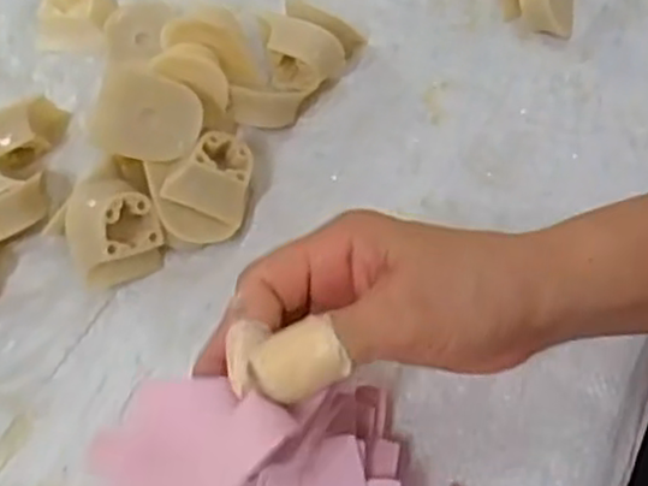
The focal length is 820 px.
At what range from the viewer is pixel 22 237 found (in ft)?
1.45

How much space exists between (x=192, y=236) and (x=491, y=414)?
167 millimetres

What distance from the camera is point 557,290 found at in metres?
0.30

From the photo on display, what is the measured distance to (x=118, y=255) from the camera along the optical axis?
40.6cm

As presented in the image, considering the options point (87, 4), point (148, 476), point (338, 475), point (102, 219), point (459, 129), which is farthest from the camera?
point (87, 4)

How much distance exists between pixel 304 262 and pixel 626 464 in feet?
0.59

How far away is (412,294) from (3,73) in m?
0.33

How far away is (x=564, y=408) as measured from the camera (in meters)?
0.37

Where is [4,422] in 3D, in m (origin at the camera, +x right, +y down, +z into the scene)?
(-0.140, 0.079, 0.413)

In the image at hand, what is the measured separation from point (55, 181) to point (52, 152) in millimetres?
18

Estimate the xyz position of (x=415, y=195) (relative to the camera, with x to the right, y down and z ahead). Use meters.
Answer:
(0.050, -0.026, 0.438)

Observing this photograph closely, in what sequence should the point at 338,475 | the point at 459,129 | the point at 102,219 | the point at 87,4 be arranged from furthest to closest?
the point at 87,4, the point at 459,129, the point at 102,219, the point at 338,475

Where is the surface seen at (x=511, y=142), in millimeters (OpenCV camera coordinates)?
(104, -55, 441)

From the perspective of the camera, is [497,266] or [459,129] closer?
[497,266]

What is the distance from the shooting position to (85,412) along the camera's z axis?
0.41m

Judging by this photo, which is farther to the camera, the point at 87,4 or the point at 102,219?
the point at 87,4

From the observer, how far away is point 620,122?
43.6cm

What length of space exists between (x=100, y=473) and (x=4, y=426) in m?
0.14

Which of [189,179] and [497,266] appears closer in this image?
[497,266]

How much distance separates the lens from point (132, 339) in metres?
0.42

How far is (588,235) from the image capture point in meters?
0.31

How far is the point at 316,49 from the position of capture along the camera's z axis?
442mm

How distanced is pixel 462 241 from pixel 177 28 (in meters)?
0.21
